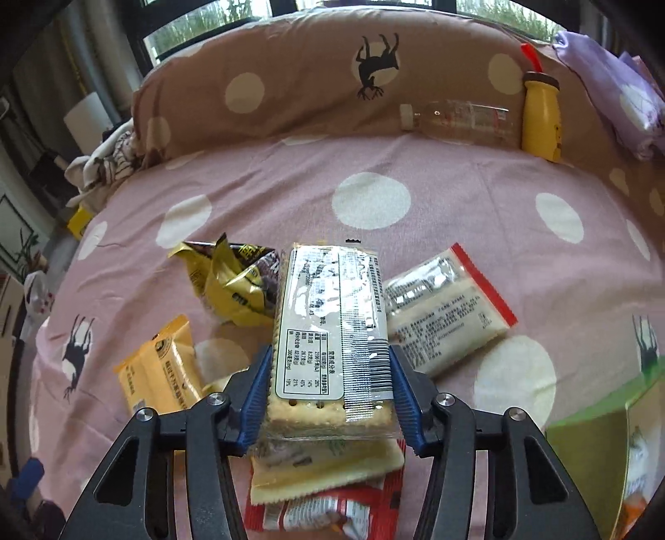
| measured depth of the spot at x=116, y=204 (cm) | 29.3 |
| sensor-to-spot at x=477, y=266 distance (cm) | 16.4 |
| closest between the spot at x=314, y=177 and the spot at x=229, y=410 | spot at x=229, y=410 |
| distance from camera to the spot at x=321, y=104 (cm) | 30.0 |
| lens-to-spot at x=282, y=319 distance (cm) | 11.2 |
| depth reading for the spot at x=543, y=249 (cm) | 16.1 |
